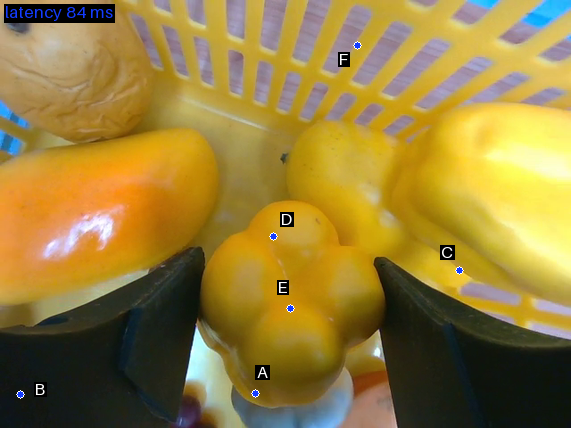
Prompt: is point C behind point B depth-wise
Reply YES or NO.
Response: YES

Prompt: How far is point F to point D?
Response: ~7.8 centimeters

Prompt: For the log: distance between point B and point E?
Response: ~6.9 centimeters

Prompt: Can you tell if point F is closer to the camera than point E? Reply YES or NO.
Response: NO

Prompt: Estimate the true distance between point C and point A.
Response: ~12.2 centimeters

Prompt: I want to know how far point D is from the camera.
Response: ~12.0 centimeters

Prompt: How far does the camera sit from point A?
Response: ~10.9 centimeters

